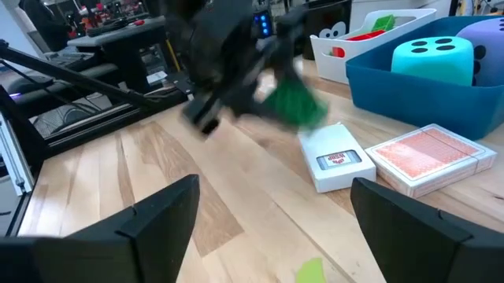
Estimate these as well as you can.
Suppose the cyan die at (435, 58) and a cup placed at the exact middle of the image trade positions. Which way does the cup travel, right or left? Right.
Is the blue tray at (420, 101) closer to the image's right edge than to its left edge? Yes.
